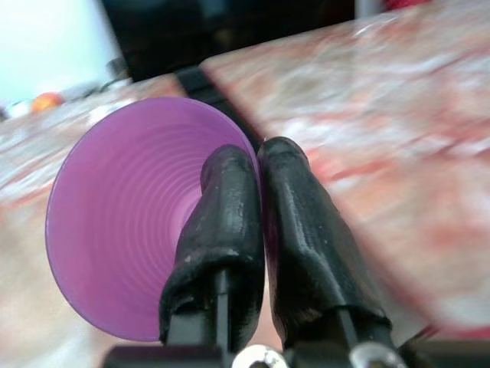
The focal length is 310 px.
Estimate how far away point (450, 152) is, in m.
0.299
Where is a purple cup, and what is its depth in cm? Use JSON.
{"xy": [126, 191], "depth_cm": 12.9}
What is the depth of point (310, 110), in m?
0.439
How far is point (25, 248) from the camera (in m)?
0.305
